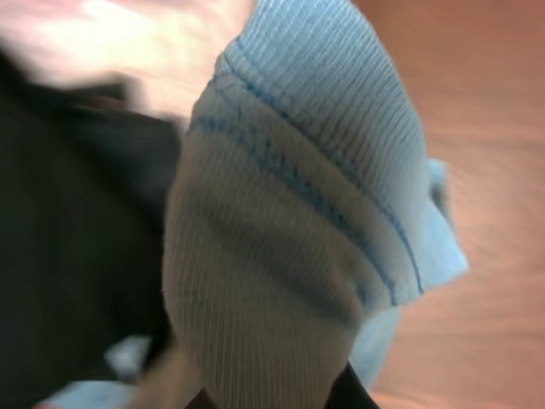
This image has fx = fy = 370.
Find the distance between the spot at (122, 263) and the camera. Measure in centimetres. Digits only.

21.9

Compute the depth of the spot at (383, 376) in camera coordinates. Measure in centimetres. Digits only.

29.4

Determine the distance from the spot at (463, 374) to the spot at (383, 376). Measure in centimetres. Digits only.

6.2

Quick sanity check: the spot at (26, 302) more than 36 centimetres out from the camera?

Nope

